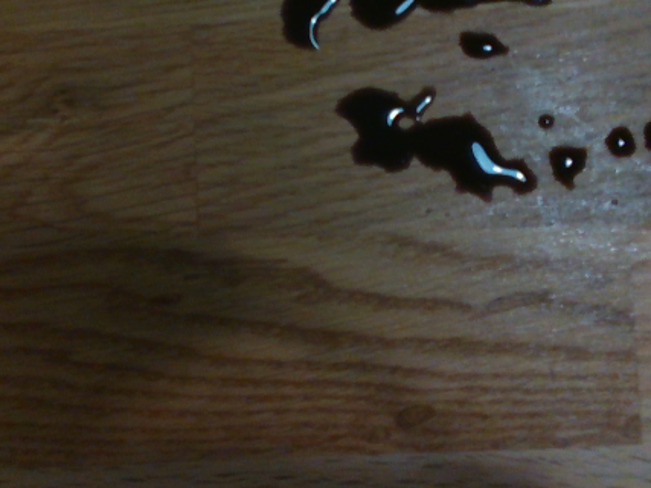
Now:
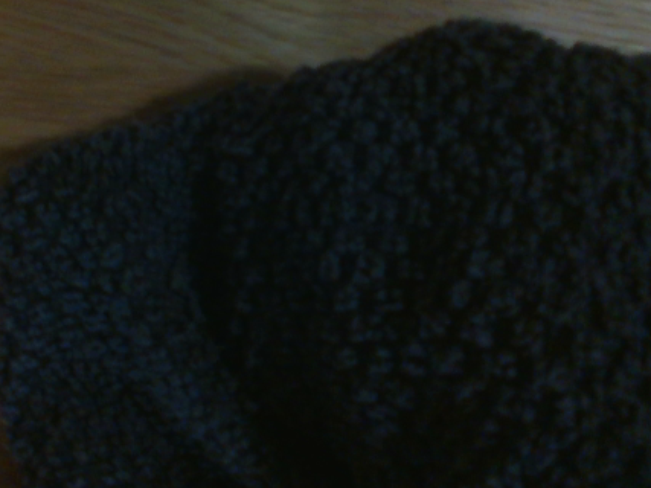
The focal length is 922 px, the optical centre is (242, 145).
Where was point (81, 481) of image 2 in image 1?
out of view
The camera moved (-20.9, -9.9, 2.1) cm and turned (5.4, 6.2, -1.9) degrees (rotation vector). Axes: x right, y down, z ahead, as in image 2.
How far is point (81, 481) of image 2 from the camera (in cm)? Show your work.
Same point in image 1: out of view, so can't triangulate
Estimated depth ≈ 15.2 cm
